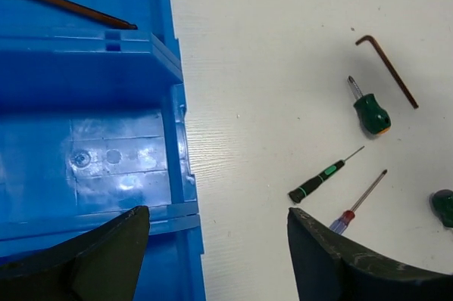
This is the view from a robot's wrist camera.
Reading the objects left to right like words in a sentence, does the stubby green screwdriver at (446, 203) come before or after the slim green-handled screwdriver at (299, 193)?
1: before
2: after
2: after
Would moving the stubby green screwdriver at (446, 203) a bit to the left, as the camera sees it, bring it sideways closer to the slim green-handled screwdriver at (299, 193)?
1: yes
2: no
1: yes
